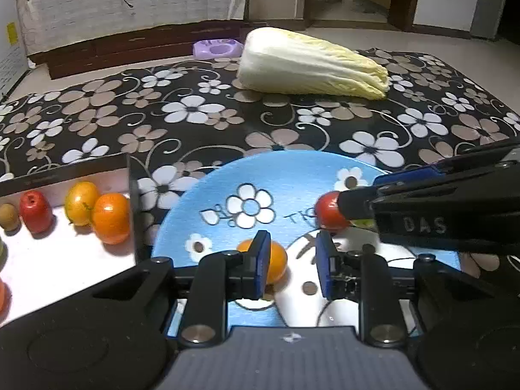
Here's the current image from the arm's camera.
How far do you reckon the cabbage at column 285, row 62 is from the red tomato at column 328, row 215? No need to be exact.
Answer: 22 centimeters
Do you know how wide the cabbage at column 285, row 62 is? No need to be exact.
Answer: 7 centimeters
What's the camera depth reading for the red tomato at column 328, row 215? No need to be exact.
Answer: 23 centimeters
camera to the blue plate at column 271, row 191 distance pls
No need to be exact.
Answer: 27 centimeters
